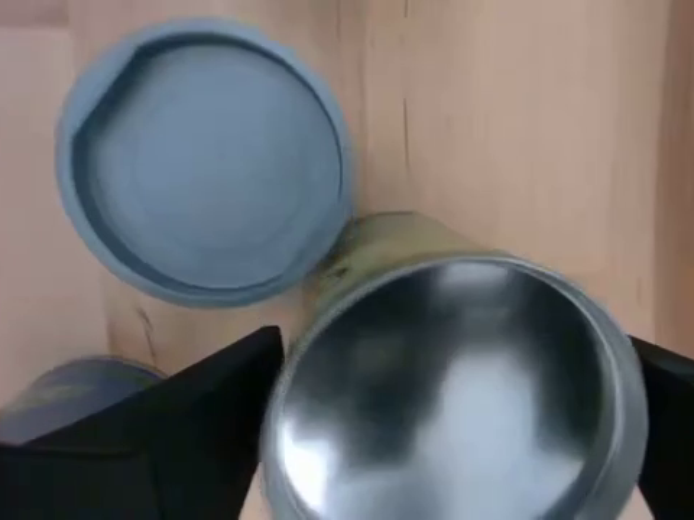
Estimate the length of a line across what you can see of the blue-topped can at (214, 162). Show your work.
Real size ≈ 6.1 cm
Edge pixels: (57, 162), (350, 162)
Size in pixels = 350 − 57 = 293 px
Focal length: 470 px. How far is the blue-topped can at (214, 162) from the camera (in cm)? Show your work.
Distance from the camera = focal length × real size ÷ size in pixels = 470 × 6.1 ÷ 293 = 9.8 cm
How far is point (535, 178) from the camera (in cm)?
17.4
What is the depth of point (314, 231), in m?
0.11
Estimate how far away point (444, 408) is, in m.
0.09
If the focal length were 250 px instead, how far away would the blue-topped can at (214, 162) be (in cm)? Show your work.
Distance from the camera = focal length × real size ÷ size in pixels = 250 × 6.1 ÷ 293 = 5.2 cm
